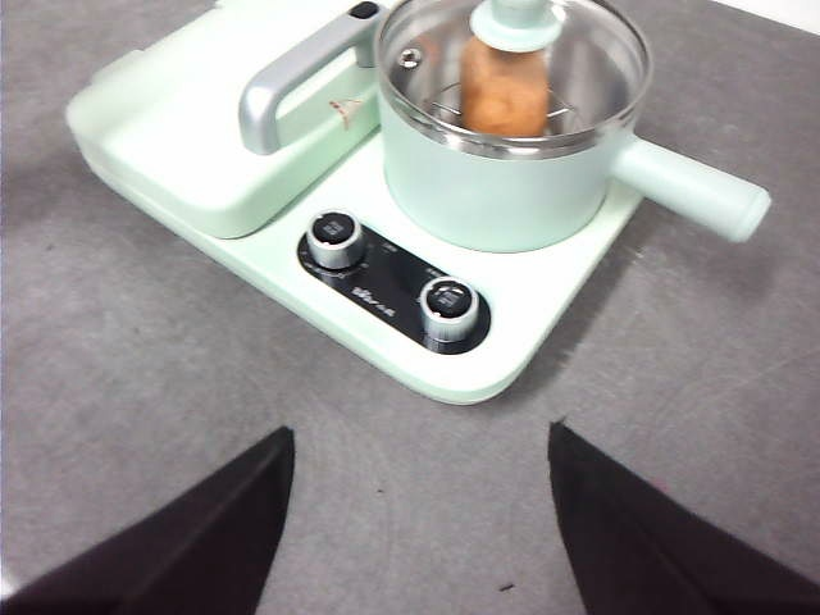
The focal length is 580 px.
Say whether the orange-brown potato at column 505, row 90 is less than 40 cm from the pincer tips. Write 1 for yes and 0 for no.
1
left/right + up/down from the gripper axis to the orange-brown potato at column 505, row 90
4.8 cm to the right; 6.7 cm up
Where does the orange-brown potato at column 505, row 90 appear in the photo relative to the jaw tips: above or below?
above
